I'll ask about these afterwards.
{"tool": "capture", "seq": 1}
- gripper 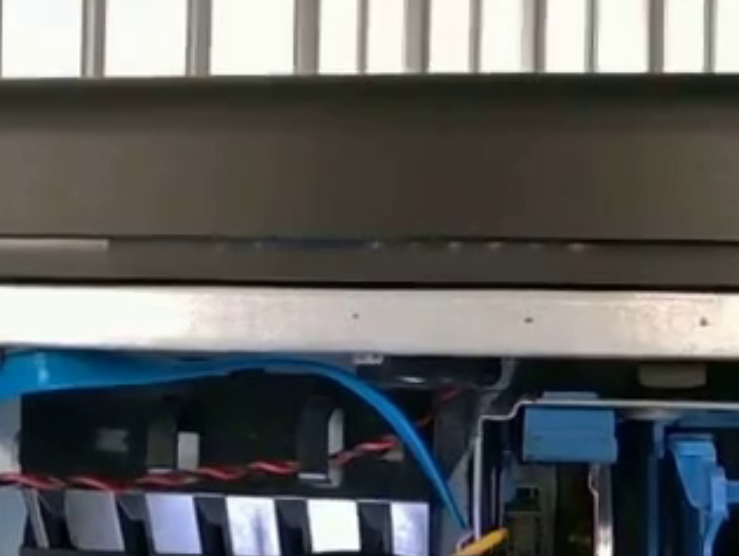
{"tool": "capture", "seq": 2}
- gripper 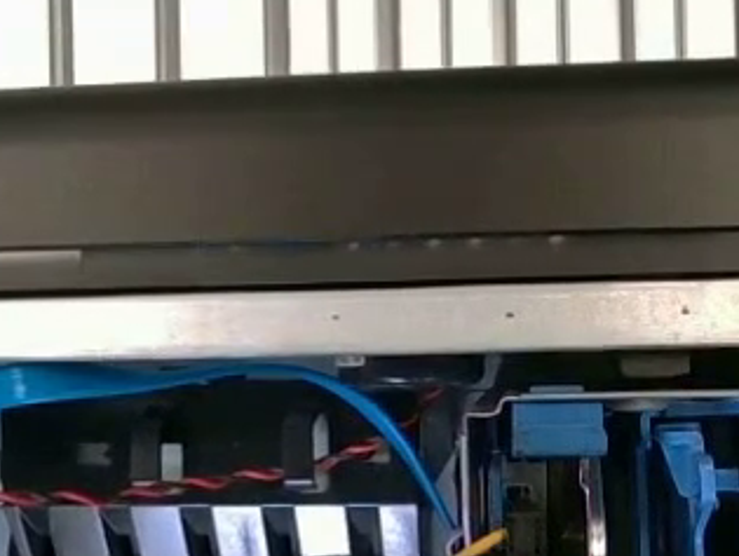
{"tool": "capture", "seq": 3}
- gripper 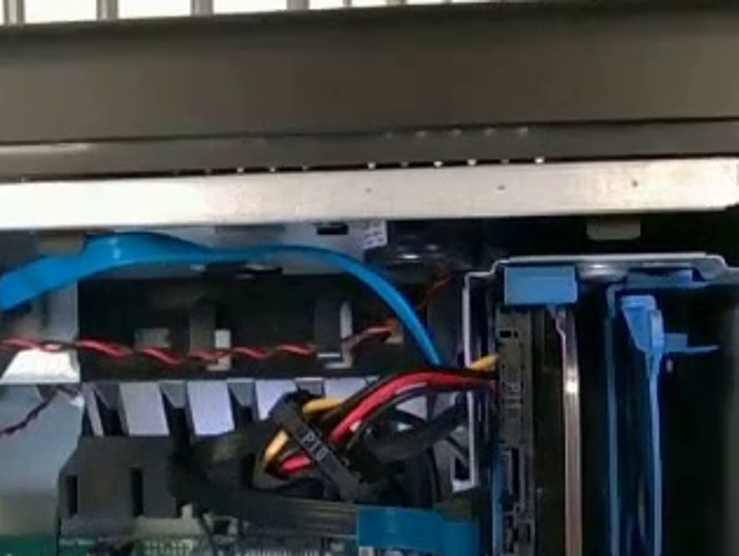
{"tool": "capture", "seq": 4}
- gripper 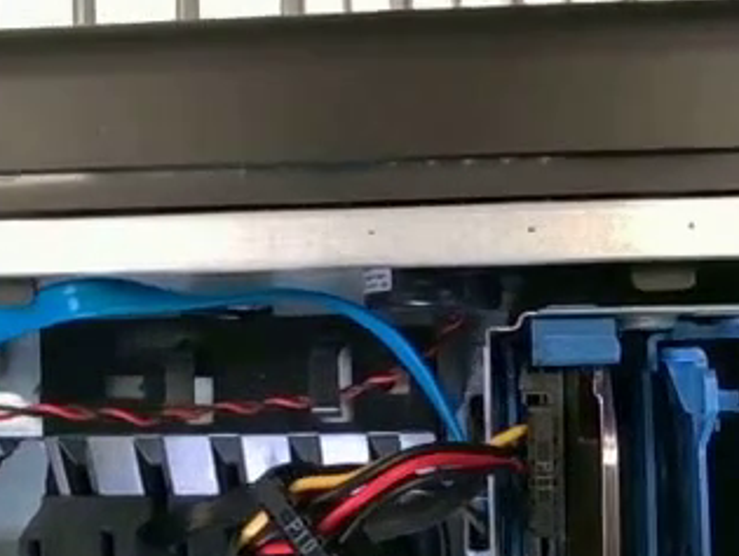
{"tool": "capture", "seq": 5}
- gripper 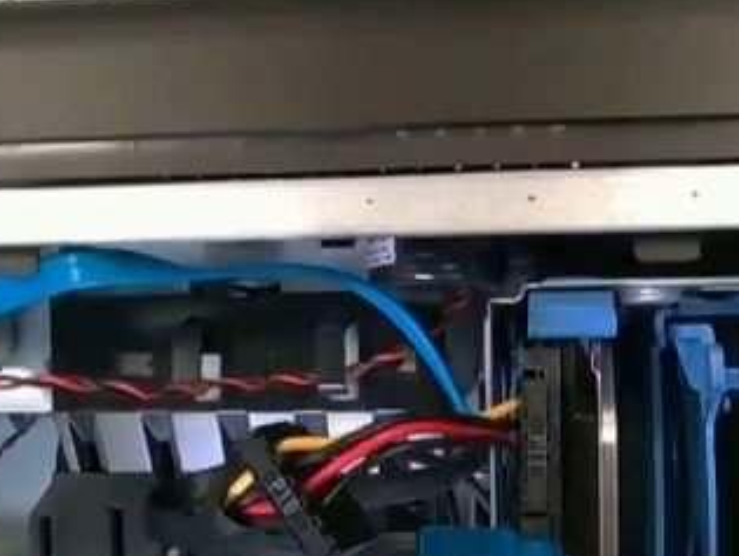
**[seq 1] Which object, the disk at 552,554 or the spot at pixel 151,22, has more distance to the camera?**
The spot at pixel 151,22

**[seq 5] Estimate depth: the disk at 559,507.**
0.169 m

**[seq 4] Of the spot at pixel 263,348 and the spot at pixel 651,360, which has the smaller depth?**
The spot at pixel 651,360

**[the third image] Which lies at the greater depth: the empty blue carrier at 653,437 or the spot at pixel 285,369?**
The spot at pixel 285,369

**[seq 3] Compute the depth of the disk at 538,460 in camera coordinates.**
0.206 m

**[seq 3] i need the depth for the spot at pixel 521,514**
0.205 m

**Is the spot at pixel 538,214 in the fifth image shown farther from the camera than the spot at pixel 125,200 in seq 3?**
No

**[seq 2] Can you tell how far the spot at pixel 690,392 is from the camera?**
0.155 m

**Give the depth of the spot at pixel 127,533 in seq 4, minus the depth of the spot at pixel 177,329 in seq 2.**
0.089 m

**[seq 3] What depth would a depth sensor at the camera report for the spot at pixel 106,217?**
0.206 m

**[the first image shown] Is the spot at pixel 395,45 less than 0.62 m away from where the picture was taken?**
Yes

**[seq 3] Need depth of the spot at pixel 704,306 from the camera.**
0.232 m

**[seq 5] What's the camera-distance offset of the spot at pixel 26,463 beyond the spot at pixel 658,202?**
0.187 m

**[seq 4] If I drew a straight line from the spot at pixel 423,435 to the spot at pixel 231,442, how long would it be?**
0.049 m

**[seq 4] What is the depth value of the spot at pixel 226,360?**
0.232 m

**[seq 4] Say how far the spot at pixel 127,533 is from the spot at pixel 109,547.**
0.009 m

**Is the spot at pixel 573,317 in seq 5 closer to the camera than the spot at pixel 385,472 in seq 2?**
Yes

